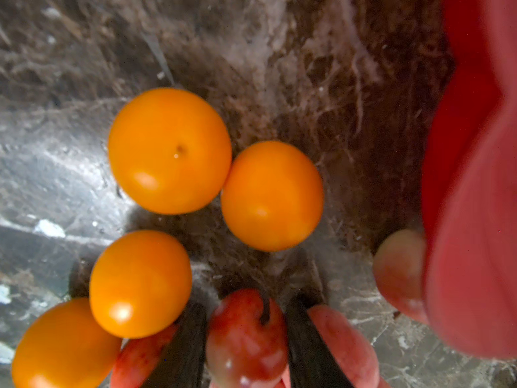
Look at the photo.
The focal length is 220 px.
what's the side-to-side gap from the fingers to the orange fruit at (170, 143)
Report lengths in millimetres.
Left: 18 mm
In the gripper frame, how far must I translate up or down so I'm aligned with the orange fruit at (170, 143)?
A. down: 73 mm B. up: 73 mm
B.
How far is the stemmed red fruit at (248, 330) from my fingertips (millimetres)?
12 mm
How far does the camera sit from the orange fruit at (170, 143)?
A. 106 mm B. 52 mm C. 12 mm D. 25 mm
B.
